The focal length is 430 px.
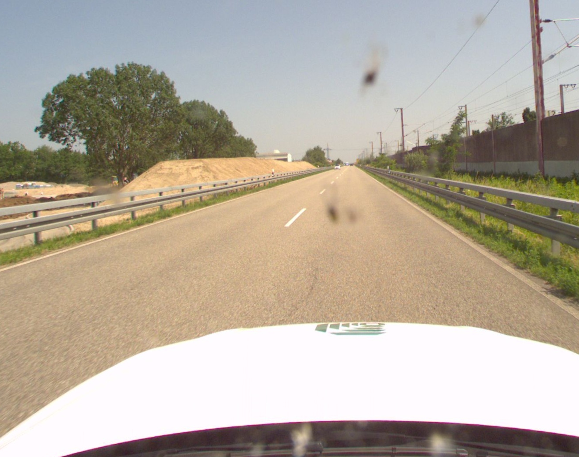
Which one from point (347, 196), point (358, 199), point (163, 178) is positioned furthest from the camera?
point (163, 178)

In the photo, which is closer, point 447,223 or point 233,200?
point 447,223

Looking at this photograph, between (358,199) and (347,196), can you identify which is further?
(347,196)

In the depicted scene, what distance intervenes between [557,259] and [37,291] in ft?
22.7

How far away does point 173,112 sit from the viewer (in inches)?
1540

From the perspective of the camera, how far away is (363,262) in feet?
22.0

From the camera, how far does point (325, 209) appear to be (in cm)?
1459

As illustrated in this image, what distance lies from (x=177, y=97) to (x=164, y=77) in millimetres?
2135

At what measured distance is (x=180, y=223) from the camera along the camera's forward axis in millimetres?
12479

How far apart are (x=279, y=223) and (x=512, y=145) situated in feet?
66.2

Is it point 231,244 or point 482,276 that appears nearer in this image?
point 482,276

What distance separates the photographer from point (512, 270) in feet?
19.1

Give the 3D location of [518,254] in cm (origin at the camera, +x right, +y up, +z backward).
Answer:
(346, -40, -624)

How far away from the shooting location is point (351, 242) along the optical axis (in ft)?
27.4

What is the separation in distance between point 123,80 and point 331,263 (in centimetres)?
3417

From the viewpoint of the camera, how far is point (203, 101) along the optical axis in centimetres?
6198

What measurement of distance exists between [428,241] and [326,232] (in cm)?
237

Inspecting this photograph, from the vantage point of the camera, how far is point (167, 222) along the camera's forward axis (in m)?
13.0

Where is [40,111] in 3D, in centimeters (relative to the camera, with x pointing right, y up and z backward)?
(-2023, 962, -3710)

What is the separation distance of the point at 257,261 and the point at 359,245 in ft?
6.83

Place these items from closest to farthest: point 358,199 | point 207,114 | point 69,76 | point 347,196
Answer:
1. point 358,199
2. point 347,196
3. point 69,76
4. point 207,114

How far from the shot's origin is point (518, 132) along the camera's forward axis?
23.6 metres

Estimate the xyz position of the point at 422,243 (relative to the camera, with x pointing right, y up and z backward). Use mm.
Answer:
(2537, -279, -7996)
